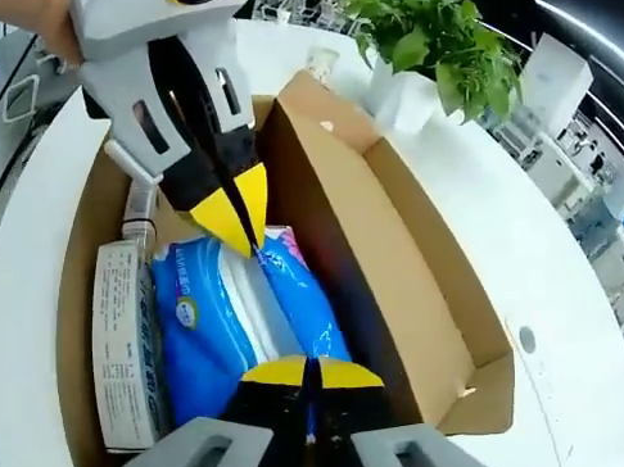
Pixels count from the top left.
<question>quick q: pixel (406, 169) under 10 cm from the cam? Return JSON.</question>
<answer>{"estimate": false}</answer>
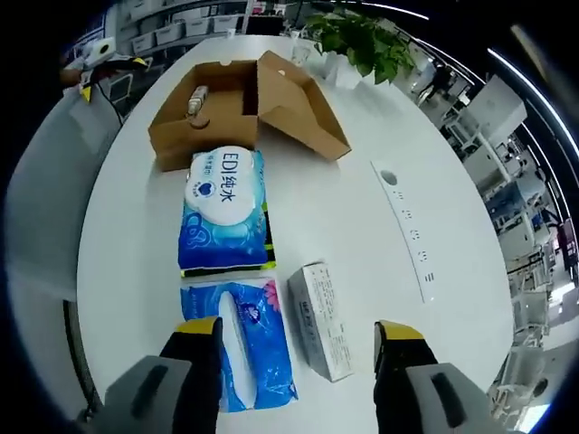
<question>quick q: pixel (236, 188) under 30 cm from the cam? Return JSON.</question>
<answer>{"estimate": true}</answer>
